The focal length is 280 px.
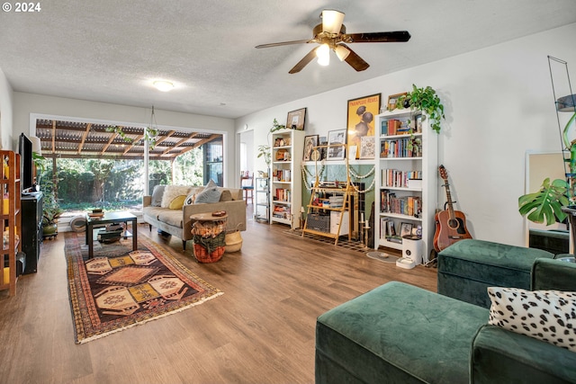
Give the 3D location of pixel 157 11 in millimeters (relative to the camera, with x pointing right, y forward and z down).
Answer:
(-1158, 2502, -1610)

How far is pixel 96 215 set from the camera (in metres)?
3.97

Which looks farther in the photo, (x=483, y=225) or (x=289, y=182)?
(x=289, y=182)

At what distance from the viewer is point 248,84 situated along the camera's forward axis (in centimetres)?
460

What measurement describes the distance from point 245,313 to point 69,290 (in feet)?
5.74

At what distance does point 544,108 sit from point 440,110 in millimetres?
998

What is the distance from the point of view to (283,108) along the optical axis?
6043mm

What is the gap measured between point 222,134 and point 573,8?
6581 millimetres

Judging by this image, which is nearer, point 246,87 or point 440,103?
point 440,103

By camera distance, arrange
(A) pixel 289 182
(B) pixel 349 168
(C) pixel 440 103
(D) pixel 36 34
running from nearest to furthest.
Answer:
1. (D) pixel 36 34
2. (C) pixel 440 103
3. (B) pixel 349 168
4. (A) pixel 289 182

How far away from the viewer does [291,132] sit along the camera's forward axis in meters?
5.50

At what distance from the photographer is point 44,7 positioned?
95.8 inches

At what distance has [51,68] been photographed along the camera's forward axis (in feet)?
12.6

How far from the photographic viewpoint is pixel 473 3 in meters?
2.40

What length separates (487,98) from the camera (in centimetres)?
325

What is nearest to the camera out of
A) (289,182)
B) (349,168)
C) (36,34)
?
(36,34)

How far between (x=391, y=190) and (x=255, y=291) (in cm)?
255

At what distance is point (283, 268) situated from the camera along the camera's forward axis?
3.26 metres

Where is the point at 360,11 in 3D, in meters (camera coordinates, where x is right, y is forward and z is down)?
(0.65, 2.51, -1.61)

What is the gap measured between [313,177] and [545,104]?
3339mm

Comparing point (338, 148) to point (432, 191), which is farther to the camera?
point (338, 148)

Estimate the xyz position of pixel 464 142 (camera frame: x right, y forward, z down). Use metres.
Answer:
(2.17, 3.45, -0.61)

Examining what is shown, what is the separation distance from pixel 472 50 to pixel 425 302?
332 cm
